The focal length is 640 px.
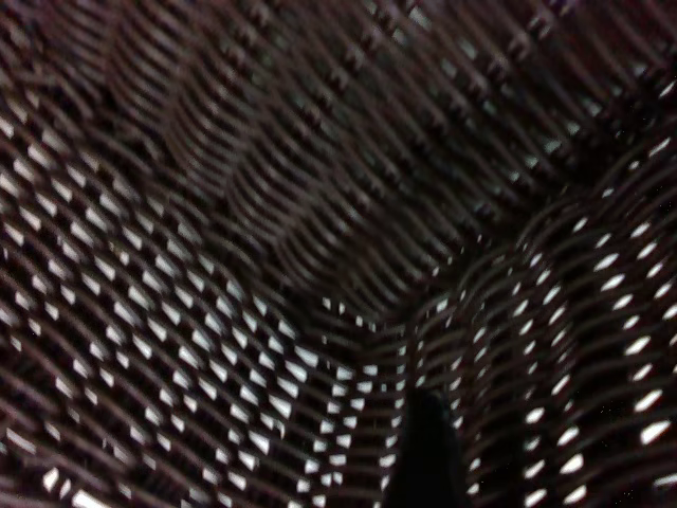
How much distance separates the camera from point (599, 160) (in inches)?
7.15

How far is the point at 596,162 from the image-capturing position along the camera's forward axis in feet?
0.598
